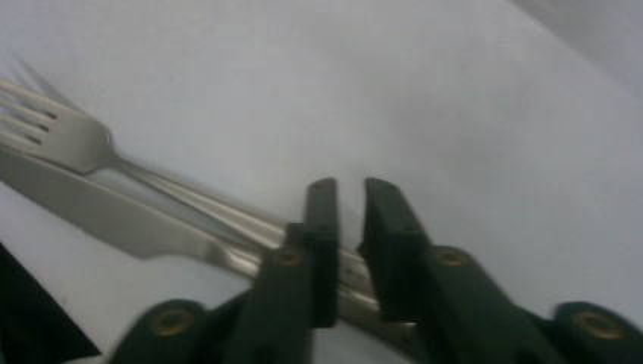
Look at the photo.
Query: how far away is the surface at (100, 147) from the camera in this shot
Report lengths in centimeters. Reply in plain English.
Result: Depth: 13.5 centimeters.
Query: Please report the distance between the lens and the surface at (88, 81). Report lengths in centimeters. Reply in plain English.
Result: It's about 14.0 centimeters away.
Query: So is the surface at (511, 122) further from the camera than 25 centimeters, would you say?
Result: no
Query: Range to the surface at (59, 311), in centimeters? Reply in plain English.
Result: The surface at (59, 311) sits about 12.7 centimeters away.
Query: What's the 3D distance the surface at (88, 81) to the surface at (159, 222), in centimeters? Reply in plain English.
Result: approx 6.9 centimeters
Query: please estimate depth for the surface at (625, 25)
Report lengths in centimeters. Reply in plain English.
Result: The camera is 14.3 centimeters from the surface at (625, 25).
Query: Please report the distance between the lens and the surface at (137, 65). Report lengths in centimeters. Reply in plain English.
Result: That's 14.1 centimeters.
